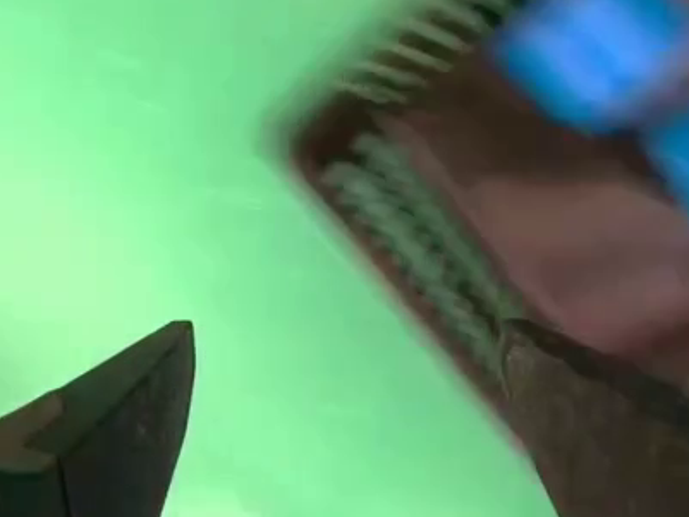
Depth reading at point (210, 473)?
Relative to the camera, point (210, 473) sits at a depth of 249 millimetres.
How far away from the viewer does point (624, 160) sit?
Point (624, 160) is at a depth of 159 millimetres.
Give me the depth of point (105, 260).
The camera sees point (105, 260) at a depth of 215 millimetres.
